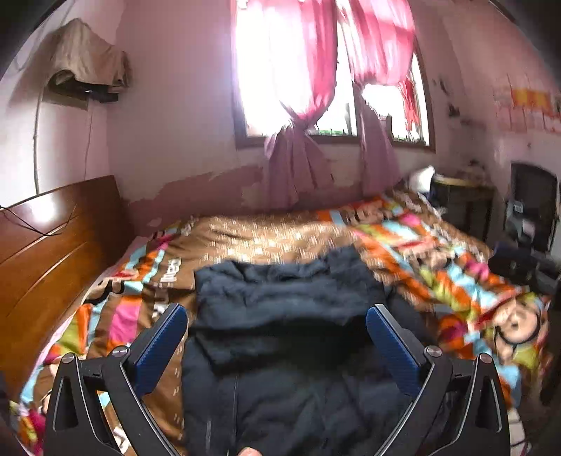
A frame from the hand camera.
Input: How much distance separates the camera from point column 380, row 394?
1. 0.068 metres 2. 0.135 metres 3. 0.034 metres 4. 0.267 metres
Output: 4
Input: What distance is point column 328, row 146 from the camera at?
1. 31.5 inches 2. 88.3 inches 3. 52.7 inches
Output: 3
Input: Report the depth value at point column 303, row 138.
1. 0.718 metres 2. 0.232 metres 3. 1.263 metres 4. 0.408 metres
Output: 3
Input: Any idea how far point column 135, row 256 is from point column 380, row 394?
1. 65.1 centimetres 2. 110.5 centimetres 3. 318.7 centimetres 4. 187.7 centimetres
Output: 2
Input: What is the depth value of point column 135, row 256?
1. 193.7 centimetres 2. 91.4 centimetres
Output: 2
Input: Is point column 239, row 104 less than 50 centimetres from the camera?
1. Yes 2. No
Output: 2
